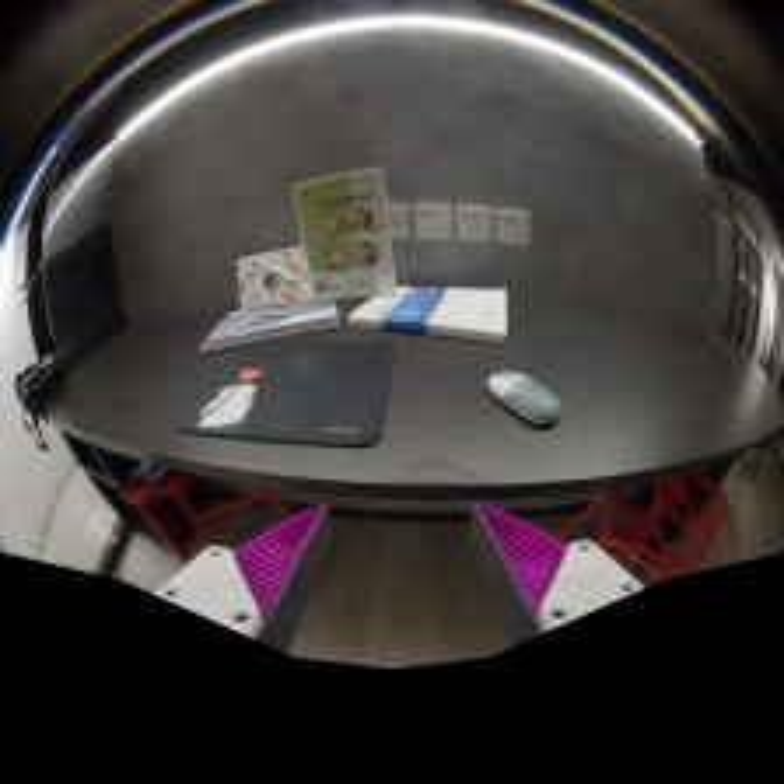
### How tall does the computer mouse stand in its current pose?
I'd say 0.027 m.

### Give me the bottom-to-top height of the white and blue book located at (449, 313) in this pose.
I'd say 0.035 m.

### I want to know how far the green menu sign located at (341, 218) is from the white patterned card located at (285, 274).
It comes to 0.222 m.

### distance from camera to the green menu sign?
Its depth is about 0.611 m.

